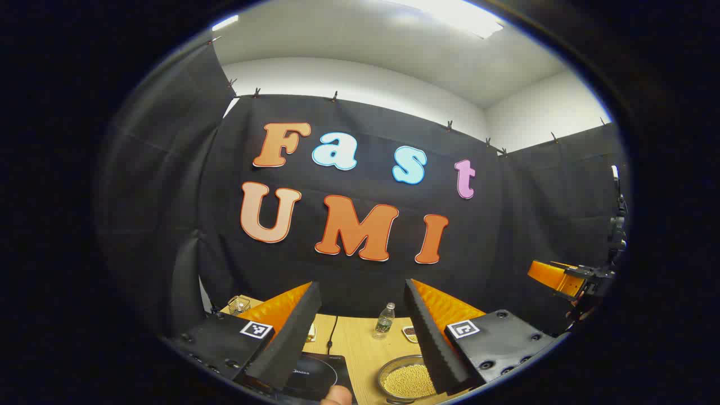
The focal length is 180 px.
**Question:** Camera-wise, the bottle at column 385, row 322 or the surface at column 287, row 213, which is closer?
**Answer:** The bottle at column 385, row 322

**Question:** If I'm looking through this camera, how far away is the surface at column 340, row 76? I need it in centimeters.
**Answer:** About 179.9 cm

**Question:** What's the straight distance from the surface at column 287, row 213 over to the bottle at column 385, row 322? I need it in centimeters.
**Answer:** About 70.1 cm

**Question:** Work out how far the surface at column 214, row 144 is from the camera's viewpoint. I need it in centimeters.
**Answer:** About 77.1 cm

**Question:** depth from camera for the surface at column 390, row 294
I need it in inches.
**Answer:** About 32.5 in

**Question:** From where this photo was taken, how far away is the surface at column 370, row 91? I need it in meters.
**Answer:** About 1.814 m

